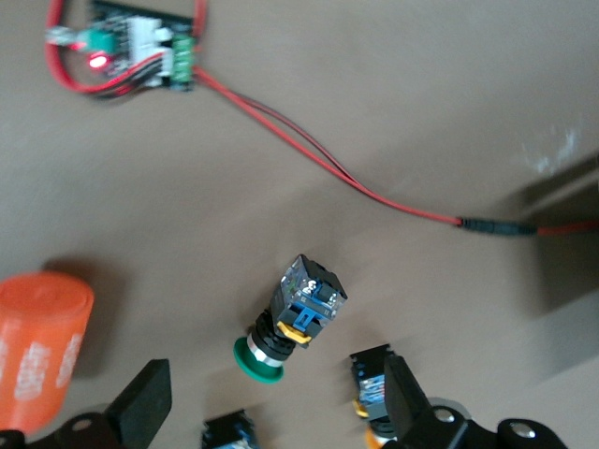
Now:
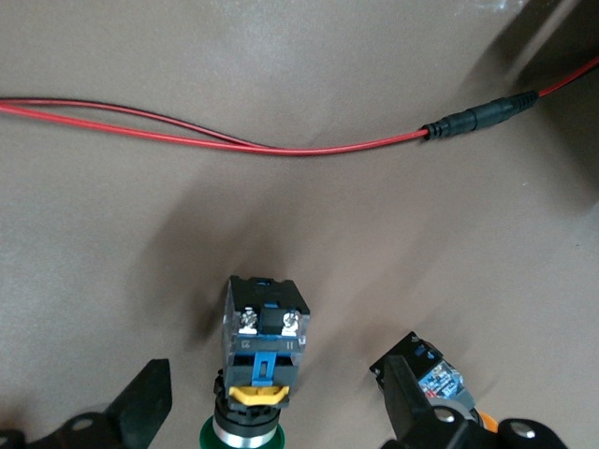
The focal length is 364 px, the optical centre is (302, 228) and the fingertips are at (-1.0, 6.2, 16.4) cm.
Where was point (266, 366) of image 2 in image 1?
[306, 318]
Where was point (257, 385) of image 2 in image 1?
[295, 327]
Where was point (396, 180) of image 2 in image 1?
[427, 242]
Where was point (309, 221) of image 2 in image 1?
[364, 242]
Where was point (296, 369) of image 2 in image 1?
[320, 329]
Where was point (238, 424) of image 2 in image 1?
[268, 345]
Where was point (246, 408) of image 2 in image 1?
[279, 339]
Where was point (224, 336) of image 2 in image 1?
[280, 289]
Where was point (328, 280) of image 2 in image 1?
[355, 284]
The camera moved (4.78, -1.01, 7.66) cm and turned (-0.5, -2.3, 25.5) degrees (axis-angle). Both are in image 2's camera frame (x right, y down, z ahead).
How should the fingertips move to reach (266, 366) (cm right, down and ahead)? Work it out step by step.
Match in image 1: (306, 318)
Lens distortion: small
Without the rotation = (306, 318) rotated by (0.5, 2.3, -25.5) degrees = (358, 301)
Parallax in x = 358 - 266 = 92 px
Pixels from centre = 358 - 302 = 56 px
Depth = (focal length * move right - pixels from centre * move ahead) / parallax = (364 * 4.78 - 56 * 7.66) / 92 = (1739.92 - 428.96) / 92 = 1310.96 / 92 = 14.2 cm
Right of the camera = (x - centre x) * depth / focal length = (266 - 302) * 14.2 / 364 = -1.4 cm
Down from the camera = (y - centre y) * depth / focal length = (366 - 228) * 14.2 / 364 = 5.4 cm
From the fingertips = (right, down, depth) - fingertips = (-1.4, 5.4, 14.2) - (-1.0, 6.2, 16.4) = (-0.4, -0.8, -2.2) cm
Between the fingers? maybe
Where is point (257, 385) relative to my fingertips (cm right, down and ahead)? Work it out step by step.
Match in image 1: (295, 327)
Lens distortion: small
Without the rotation = (295, 327) rotated by (0.5, 2.3, -25.5) degrees = (352, 314)
Parallax in x = 352 - 257 = 95 px
Pixels from centre = 352 - 302 = 50 px
Depth = (focal length * move right - pixels from centre * move ahead) / parallax = (364 * 4.78 - 50 * 7.66) / 95 = (1739.92 - 383) / 95 = 1356.92 / 95 = 14.3 cm
Right of the camera = (x - centre x) * depth / focal length = (257 - 302) * 14.3 / 364 = -1.8 cm
Down from the camera = (y - centre y) * depth / focal length = (385 - 228) * 14.3 / 364 = 6.2 cm
From the fingertips = (right, down, depth) - fingertips = (-1.8, 6.2, 14.3) - (-1.0, 6.2, 16.4) = (-0.8, 0.0, -2.1) cm
Between the fingers? yes
